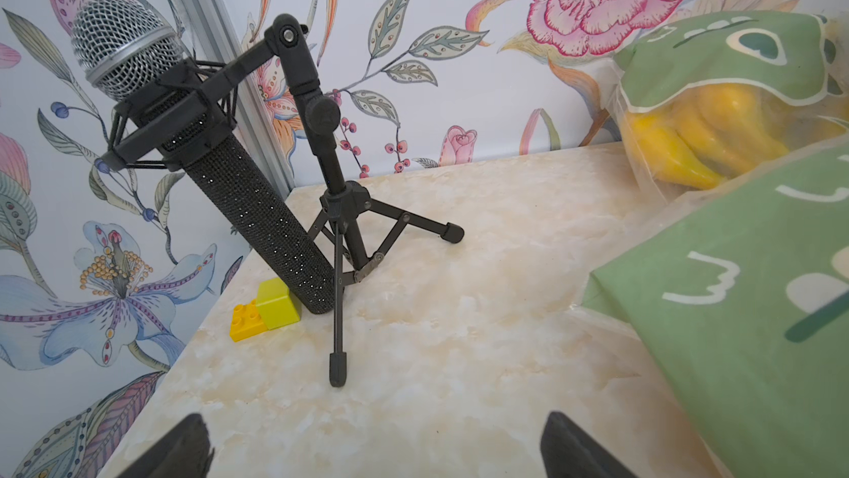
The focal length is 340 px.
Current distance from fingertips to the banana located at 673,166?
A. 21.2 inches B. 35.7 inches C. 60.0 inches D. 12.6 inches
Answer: D
